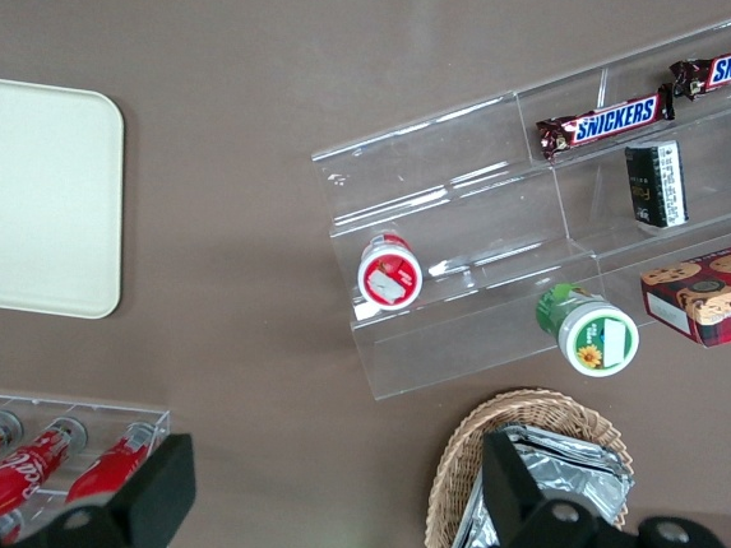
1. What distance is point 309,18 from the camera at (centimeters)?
Its depth is about 51.0 cm.
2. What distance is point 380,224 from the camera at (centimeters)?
Its depth is about 54.8 cm.
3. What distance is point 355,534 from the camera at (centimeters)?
Its depth is about 64.4 cm.
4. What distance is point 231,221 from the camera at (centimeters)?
Its depth is about 56.2 cm.
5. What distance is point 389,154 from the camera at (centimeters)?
Its depth is about 53.5 cm.
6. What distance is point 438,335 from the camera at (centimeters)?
Its depth is about 51.1 cm.
